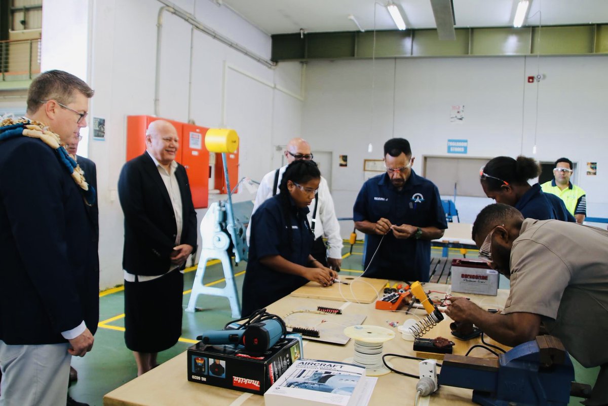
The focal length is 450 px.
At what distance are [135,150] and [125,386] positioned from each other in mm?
4218

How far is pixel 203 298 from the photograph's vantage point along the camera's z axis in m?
4.85

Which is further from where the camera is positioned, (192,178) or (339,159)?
(339,159)

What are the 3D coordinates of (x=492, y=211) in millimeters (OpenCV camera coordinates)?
(720, 34, 1707)

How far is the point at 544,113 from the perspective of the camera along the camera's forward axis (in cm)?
871

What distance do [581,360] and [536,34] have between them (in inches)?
314

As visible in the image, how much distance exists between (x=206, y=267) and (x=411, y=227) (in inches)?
169

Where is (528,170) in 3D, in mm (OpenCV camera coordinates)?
(1218, -174, 2418)

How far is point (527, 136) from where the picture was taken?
881 cm

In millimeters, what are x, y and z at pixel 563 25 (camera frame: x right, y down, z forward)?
(4476, -3067, 7703)

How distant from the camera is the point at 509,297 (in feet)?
4.97

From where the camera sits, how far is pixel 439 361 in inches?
61.6

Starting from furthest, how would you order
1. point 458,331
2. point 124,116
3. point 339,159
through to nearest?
point 339,159
point 124,116
point 458,331

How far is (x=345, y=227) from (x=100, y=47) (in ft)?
21.0

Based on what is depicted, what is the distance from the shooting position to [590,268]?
139cm

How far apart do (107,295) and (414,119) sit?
698cm

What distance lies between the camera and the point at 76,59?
4590 millimetres

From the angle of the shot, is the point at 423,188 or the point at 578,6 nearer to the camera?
the point at 423,188

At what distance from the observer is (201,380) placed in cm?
135

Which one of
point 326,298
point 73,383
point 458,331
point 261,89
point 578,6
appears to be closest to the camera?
point 458,331

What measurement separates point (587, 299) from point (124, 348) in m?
3.12

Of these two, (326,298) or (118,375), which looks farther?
(118,375)

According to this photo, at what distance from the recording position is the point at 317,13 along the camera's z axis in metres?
7.54
